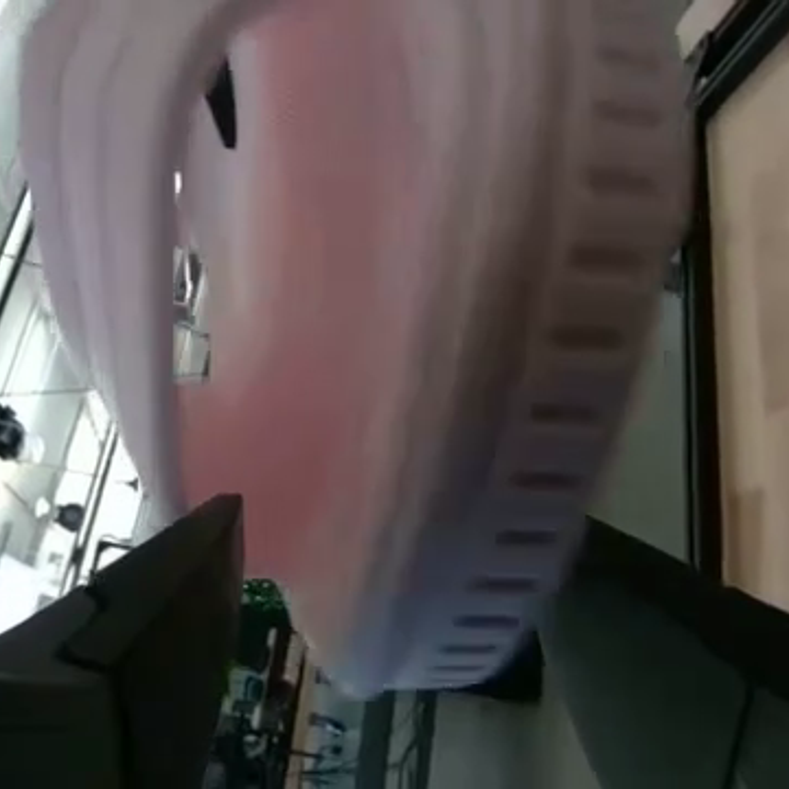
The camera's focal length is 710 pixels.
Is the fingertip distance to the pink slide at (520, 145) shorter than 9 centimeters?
Yes.
